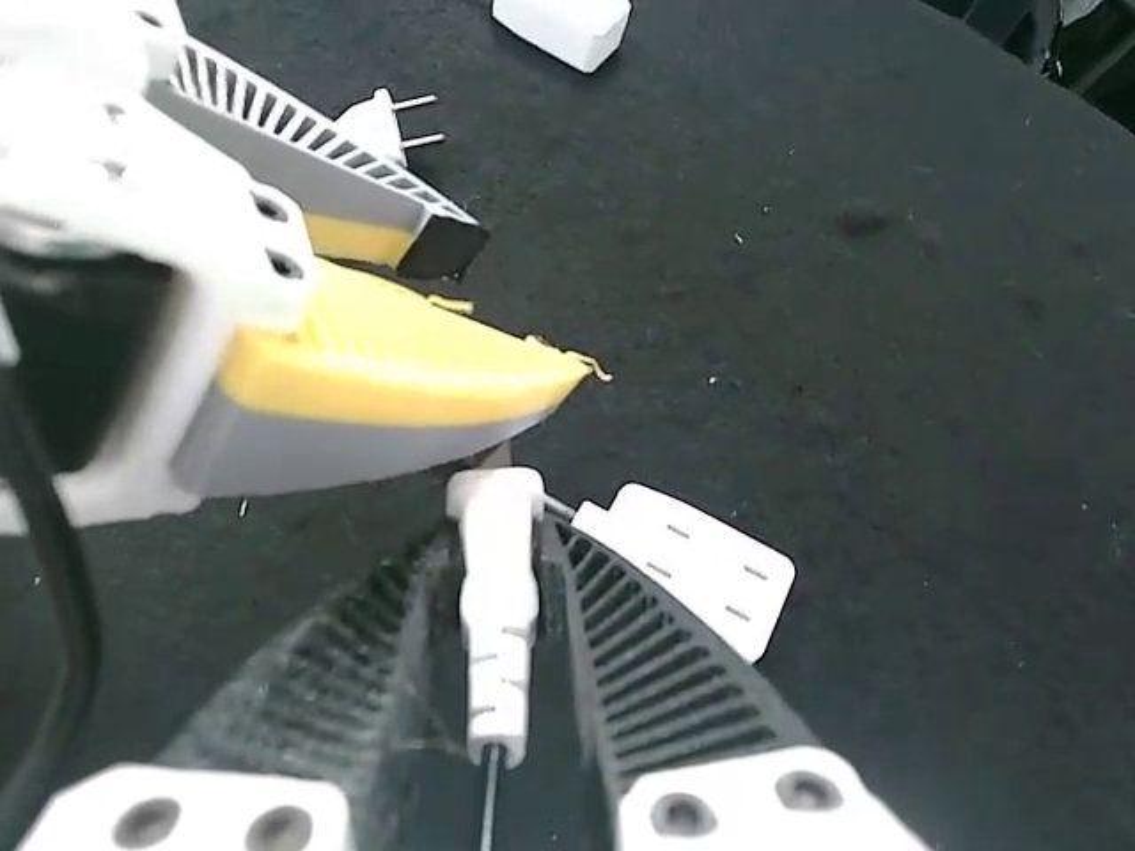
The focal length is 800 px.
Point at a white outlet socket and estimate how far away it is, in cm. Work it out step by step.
Location: (687, 564)
Opposite edges: (617, 492), (778, 617)
Apparent size = sqrt((778 - 617)^2 + (617 - 492)^2) = 204 px
True size: about 5.0 cm
Distance from the camera = focal length * true size / apparent size = 800 * 5.0 / 204 = 19.6 cm
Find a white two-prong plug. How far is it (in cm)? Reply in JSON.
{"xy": [373, 128], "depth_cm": 27.1}
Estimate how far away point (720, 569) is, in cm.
20.3
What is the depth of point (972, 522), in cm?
24.3
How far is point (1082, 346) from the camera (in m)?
0.29
